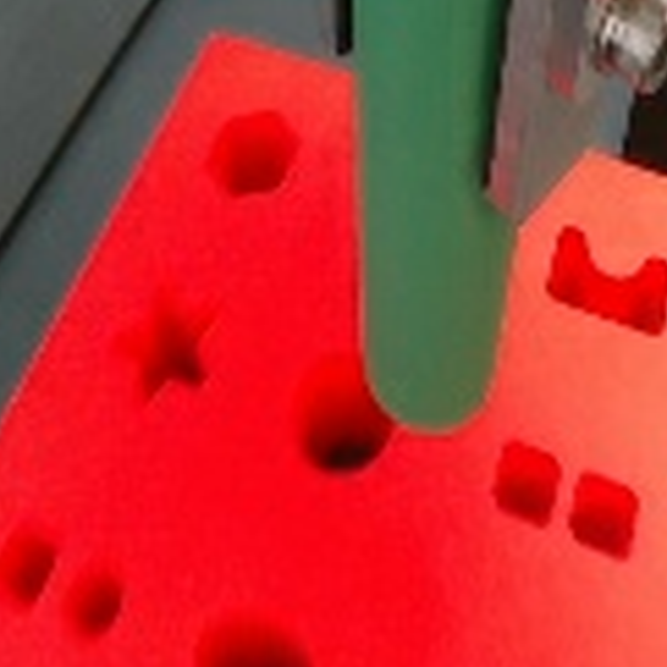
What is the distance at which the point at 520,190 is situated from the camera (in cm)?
13.1

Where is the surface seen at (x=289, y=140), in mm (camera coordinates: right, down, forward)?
(-18, -59, 350)

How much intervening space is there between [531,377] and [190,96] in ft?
0.542

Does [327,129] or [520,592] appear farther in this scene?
[327,129]

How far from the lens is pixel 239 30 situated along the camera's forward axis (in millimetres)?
447

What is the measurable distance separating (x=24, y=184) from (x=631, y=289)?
270 millimetres

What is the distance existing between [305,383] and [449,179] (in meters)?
0.163

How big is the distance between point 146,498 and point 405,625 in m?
0.087

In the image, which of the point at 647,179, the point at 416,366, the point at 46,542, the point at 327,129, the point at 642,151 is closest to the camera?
the point at 416,366

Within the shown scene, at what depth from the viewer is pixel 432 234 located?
15.2cm

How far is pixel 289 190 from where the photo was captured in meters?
0.330

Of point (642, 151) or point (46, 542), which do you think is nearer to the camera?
point (46, 542)

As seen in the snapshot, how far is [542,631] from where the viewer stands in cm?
25.1

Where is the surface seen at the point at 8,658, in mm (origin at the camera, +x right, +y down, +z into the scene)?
(-94, 71, 263)

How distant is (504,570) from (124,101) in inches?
10.68

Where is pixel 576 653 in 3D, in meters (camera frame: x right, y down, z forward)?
(0.070, 0.069, 0.248)

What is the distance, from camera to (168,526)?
0.906 ft

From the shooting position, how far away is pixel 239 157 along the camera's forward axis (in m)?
0.359

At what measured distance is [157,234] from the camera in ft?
1.067

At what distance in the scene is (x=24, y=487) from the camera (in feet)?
0.939

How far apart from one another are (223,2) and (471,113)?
35.2 centimetres

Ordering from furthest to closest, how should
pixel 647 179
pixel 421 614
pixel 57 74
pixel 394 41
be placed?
pixel 57 74 > pixel 647 179 > pixel 421 614 > pixel 394 41

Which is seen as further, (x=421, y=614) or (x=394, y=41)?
(x=421, y=614)
